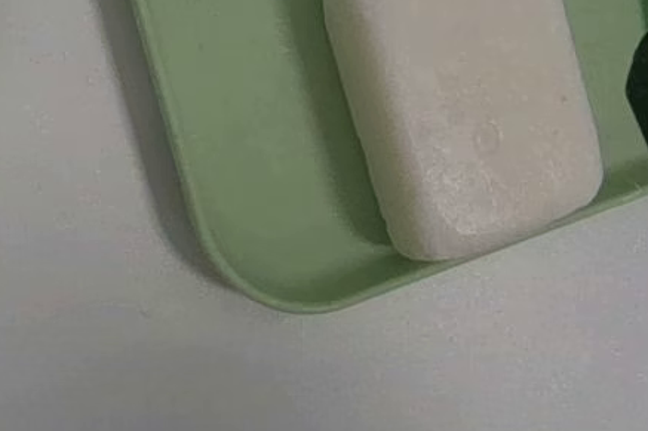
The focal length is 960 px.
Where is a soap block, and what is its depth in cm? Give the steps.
Position in the image: (450, 30)
Opposite edges: (353, 121), (575, 57)
Apparent size = √((575 − 353)² + (121 − 57)²) = 231 px
True size ≈ 6.3 cm
Depth = focal length × true size / apparent size = 960 × 6.3 / 231 = 26.2 cm
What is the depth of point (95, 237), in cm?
25.6
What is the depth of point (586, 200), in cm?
26.2
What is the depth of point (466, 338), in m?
0.284
